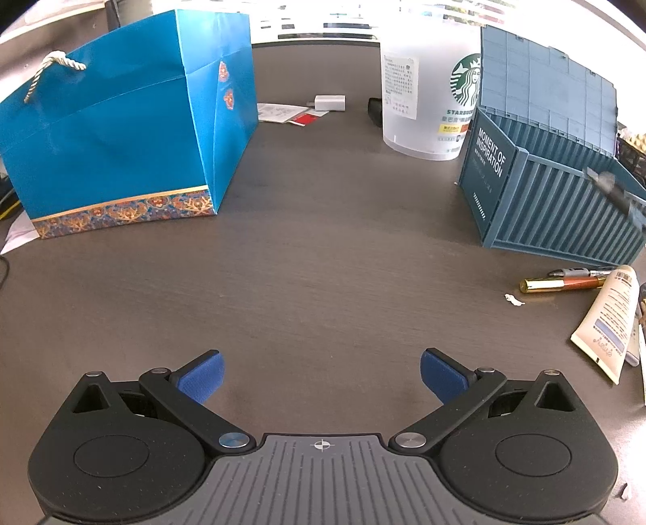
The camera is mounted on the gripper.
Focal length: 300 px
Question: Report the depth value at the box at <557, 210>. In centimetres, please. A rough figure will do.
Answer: Roughly 20 cm from the viewpoint.

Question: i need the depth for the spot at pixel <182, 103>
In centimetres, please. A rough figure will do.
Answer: Estimated at 18 cm.

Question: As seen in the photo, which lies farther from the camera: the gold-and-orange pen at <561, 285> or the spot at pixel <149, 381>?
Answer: Farther: the gold-and-orange pen at <561, 285>

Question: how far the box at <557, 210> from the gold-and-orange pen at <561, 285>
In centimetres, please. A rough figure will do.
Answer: I'd say 6 cm.

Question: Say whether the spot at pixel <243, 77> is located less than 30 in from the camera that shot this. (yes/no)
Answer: Yes.

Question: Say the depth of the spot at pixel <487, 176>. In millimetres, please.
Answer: Its depth is about 232 mm.

